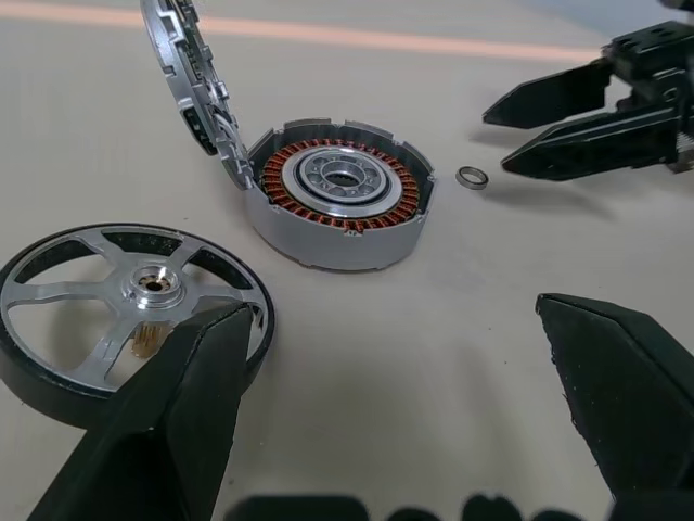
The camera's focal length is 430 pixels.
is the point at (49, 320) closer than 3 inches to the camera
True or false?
false

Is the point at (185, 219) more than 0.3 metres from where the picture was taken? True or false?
false

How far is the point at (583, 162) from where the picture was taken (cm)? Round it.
Around 21 centimetres.

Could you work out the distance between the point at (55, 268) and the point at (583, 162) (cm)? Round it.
Around 24 centimetres, point to point.

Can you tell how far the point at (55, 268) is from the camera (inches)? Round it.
6 inches or so.

